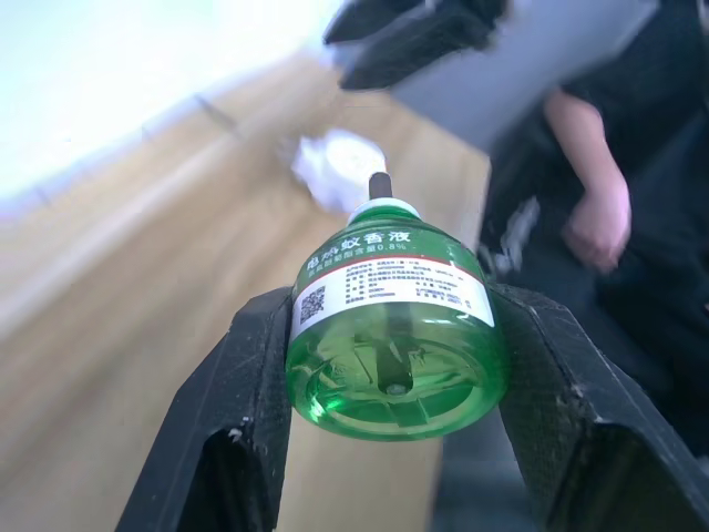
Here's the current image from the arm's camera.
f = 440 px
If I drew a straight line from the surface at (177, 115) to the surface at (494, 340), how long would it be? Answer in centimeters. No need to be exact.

Roughly 35 centimeters

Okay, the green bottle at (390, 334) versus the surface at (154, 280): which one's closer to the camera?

The green bottle at (390, 334)

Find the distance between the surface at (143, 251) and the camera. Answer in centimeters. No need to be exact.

Roughly 26 centimeters

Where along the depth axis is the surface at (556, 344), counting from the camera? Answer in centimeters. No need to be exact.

Roughly 7 centimeters

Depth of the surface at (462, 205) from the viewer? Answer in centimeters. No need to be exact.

Roughly 46 centimeters

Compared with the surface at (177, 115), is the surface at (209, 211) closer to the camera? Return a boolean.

True

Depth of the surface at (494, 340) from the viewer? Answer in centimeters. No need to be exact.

Roughly 7 centimeters

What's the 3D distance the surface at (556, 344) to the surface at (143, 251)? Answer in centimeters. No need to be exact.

Roughly 25 centimeters

